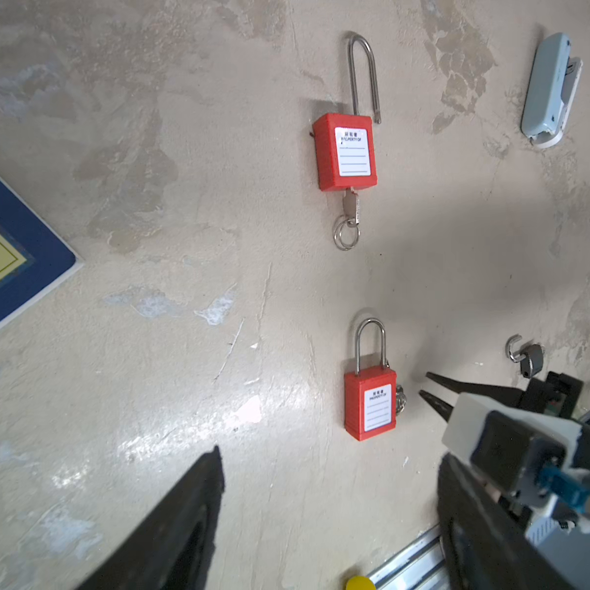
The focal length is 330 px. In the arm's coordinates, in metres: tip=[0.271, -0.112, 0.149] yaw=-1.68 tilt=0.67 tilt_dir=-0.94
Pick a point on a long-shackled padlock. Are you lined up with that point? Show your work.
Long-shackled padlock: pixel (344, 153)
Where the gripper would land, going straight down: (216, 363)
Offset right in the image ≈ 0.080 m
Offset up in the image ≈ 0.132 m
Image right, in the arm's axes = (cos(yaw), sin(yaw)) = (cos(-1.68), sin(-1.68)) = (-0.109, -0.994)
Image up, in the arm's axes = (-sin(yaw), cos(yaw)) = (0.994, -0.109)
Move = offset right × image right + offset up × image up = 0.080 × (-0.109, -0.994) + 0.132 × (0.994, -0.109) = (0.122, -0.094) m
New position = tip + move = (0.271, -0.112) + (0.122, -0.094) = (0.393, -0.206) m
Length of the move = √(0.122² + (-0.094)²) = 0.154 m
Lined up (within 0.02 m)? 0.154 ≥ 0.02, so no
